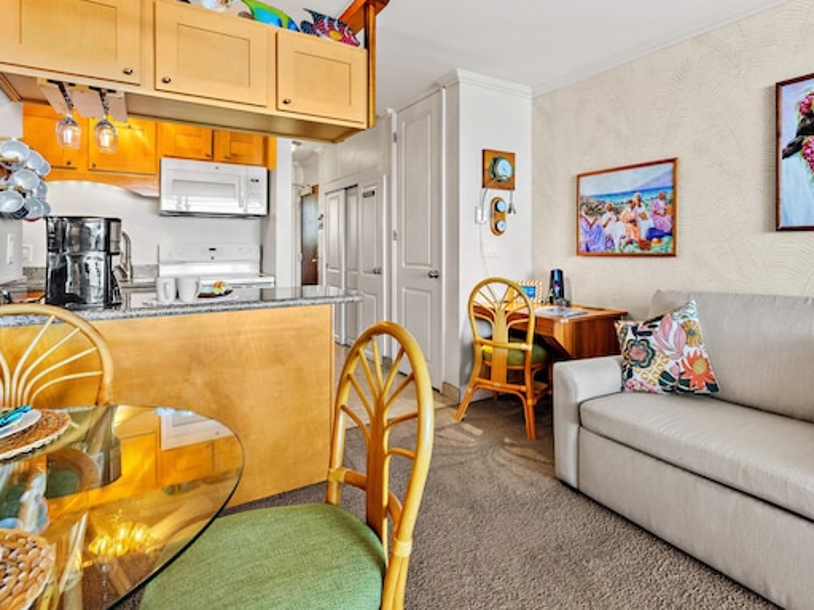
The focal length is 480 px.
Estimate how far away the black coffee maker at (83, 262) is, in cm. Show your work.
Endpoints: (83, 216), (83, 309)
Actual size: about 34.4 cm
Size in pixels = 309 - 216 = 93 px
Distance = focal length * actual size / size in pixels = 480 * 34.4 / 93 = 177.5 cm
